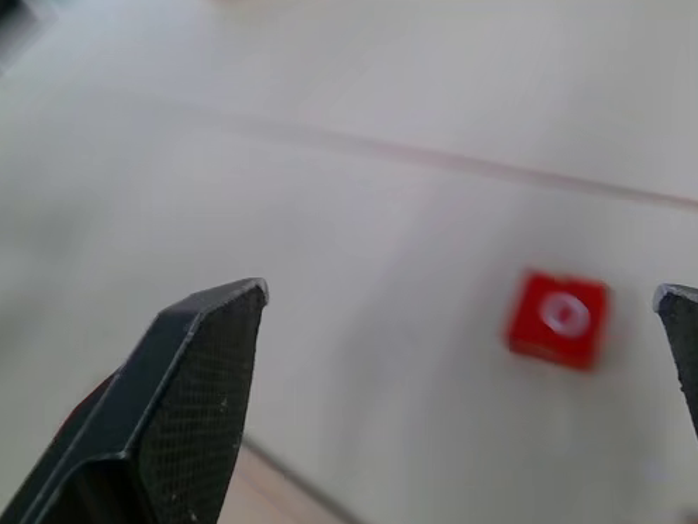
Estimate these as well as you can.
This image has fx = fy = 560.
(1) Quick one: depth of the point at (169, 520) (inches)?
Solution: Maybe 2.5in.
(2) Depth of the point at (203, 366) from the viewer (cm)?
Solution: That's 7.4cm.
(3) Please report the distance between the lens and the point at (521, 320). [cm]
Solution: Roughly 18.6cm from the viewpoint.
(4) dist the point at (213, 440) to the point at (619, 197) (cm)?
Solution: Roughly 18.0cm in a straight line.
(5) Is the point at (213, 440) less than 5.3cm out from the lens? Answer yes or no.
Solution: No.
